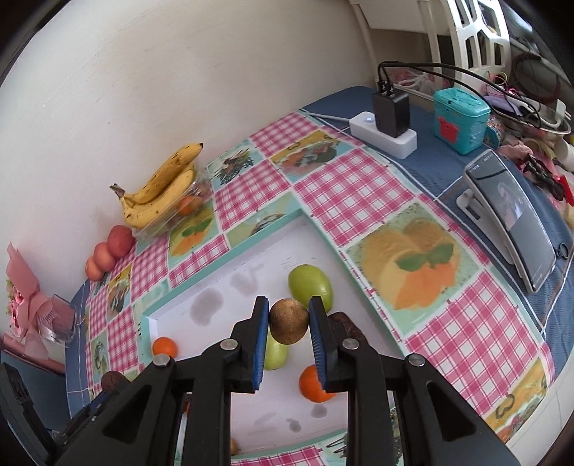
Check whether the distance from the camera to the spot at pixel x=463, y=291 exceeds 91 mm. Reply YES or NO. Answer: YES.
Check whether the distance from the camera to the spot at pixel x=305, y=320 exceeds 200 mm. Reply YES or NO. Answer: NO.
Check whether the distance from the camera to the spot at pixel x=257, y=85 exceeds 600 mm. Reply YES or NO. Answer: NO.
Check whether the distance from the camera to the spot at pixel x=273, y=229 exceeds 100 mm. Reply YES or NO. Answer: YES.
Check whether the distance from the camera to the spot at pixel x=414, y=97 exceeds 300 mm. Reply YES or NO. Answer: YES.
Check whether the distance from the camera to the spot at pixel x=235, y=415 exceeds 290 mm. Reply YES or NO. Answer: NO.
